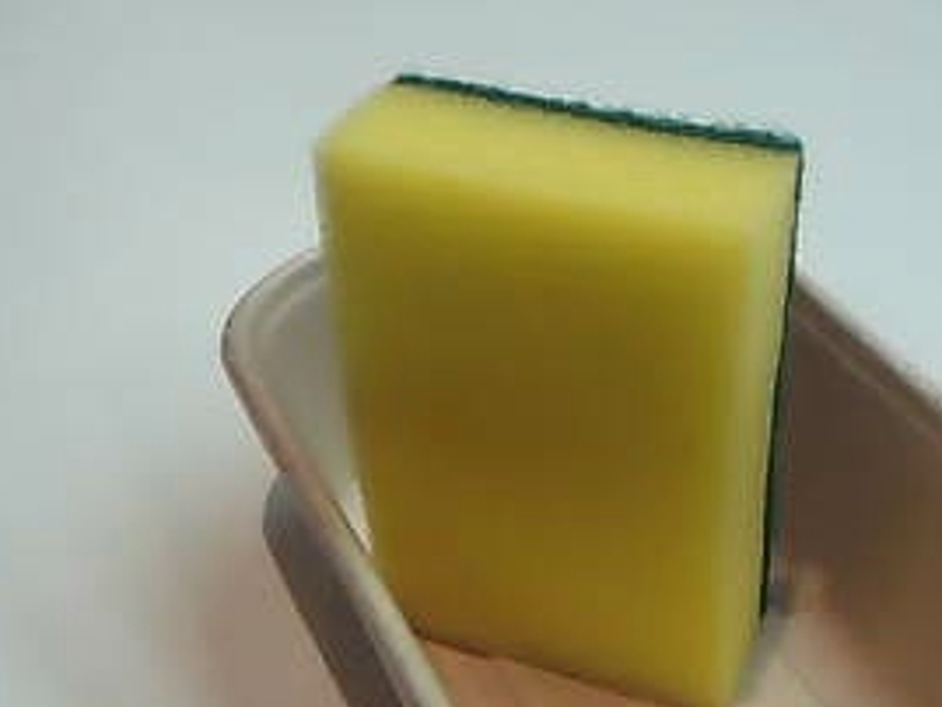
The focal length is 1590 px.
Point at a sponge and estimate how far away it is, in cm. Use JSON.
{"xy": [558, 271], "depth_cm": 23.6}
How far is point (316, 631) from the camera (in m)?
0.309
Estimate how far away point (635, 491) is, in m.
0.258
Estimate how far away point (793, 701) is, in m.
0.290
